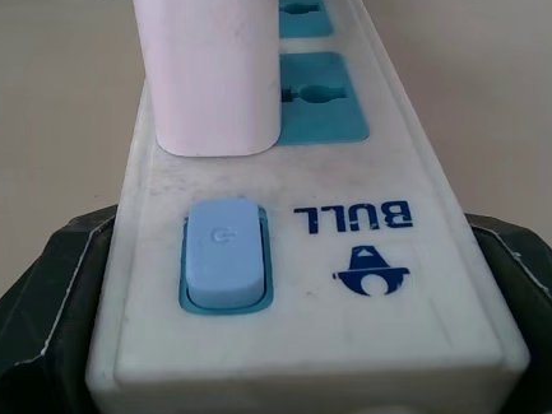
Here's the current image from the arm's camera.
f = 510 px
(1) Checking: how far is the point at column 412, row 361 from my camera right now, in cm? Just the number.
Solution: 6.6
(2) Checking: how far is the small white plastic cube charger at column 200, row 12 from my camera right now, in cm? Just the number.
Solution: 7.3
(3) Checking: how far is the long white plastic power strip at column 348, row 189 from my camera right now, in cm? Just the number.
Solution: 8.6
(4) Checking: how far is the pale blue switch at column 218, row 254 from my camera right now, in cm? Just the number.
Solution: 7.1
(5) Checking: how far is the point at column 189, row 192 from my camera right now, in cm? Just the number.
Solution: 8.4
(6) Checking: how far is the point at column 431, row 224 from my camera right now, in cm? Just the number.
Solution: 8.0
